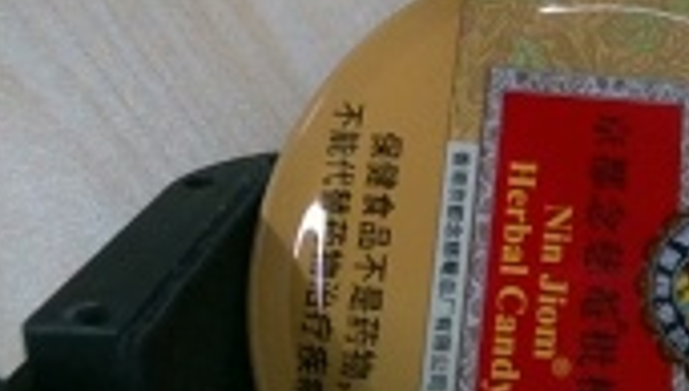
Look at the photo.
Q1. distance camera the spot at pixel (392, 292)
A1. Its depth is about 72 mm.

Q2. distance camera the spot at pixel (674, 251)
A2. Its depth is about 67 mm.

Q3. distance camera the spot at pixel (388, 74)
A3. Its depth is about 76 mm.

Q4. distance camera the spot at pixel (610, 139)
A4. Its depth is about 70 mm.

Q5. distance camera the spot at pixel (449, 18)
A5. Its depth is about 76 mm.

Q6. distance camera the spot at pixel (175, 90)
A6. Its depth is about 118 mm.

